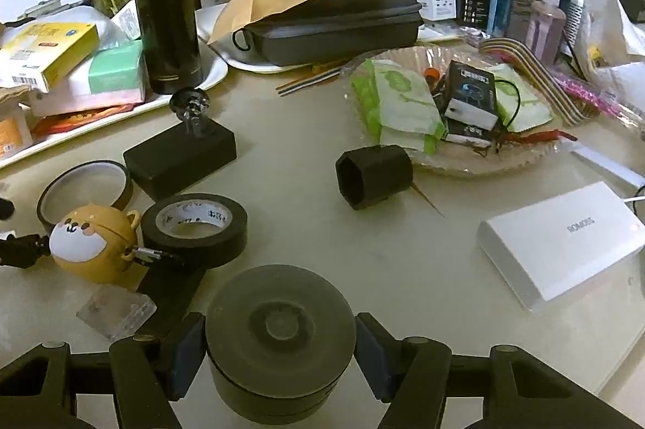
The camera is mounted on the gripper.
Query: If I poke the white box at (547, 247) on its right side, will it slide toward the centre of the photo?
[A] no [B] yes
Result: [B]
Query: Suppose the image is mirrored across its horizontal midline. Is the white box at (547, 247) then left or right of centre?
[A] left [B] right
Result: [B]
